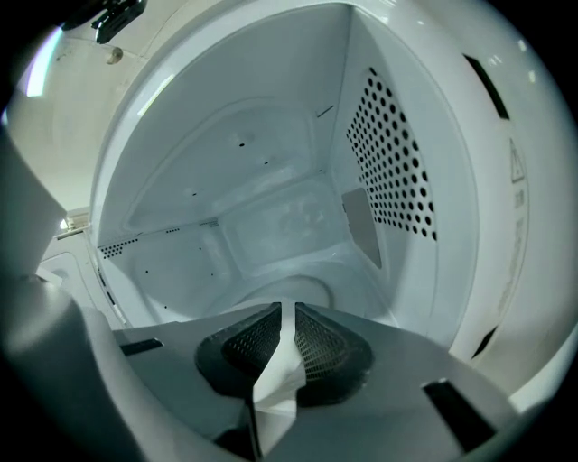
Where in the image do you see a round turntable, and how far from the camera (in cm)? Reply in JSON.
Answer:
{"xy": [279, 291], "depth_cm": 22.7}

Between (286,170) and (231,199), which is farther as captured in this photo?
(231,199)

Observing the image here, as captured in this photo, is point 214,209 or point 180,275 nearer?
point 180,275

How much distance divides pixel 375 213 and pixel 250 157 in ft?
0.47

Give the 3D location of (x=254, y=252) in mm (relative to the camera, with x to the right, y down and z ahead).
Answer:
(-89, 46, 337)

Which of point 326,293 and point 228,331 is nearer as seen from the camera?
point 228,331

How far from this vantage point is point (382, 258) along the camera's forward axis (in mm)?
93

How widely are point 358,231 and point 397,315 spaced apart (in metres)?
0.10

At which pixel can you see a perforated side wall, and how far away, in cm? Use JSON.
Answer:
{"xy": [393, 162], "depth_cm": 4.5}

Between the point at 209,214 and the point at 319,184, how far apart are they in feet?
0.79

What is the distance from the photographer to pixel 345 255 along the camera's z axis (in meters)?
0.26

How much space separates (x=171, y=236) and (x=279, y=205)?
0.736ft

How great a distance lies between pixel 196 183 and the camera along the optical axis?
15.0 centimetres

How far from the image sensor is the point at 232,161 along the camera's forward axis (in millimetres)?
137

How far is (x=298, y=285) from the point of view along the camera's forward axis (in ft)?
0.74

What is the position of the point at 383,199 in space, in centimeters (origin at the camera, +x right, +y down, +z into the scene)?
(5.3, -1.9, 6.7)

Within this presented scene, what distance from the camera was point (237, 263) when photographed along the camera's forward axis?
13.59 inches

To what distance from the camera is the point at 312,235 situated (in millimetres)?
298

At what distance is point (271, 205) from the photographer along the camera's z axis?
29.8 cm
